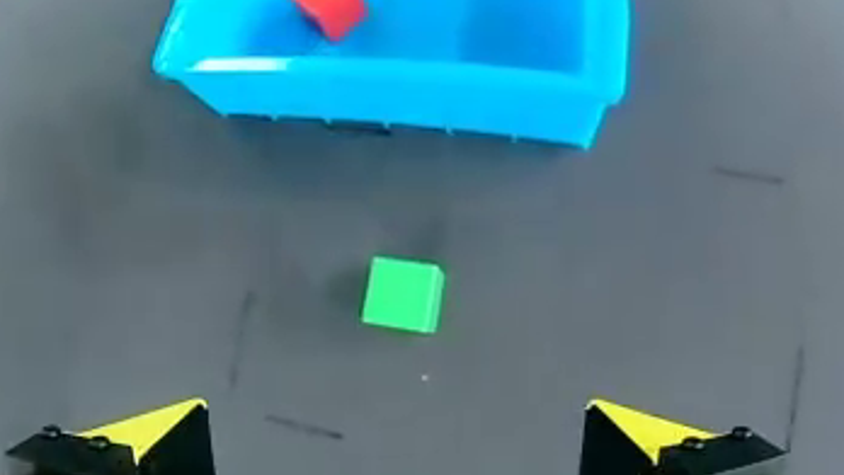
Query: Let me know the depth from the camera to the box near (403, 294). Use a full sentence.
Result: Looking through the camera, the box near (403, 294) is about 226 mm away.
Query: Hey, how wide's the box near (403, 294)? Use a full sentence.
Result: The span of the box near (403, 294) from edge to edge is 36 mm.
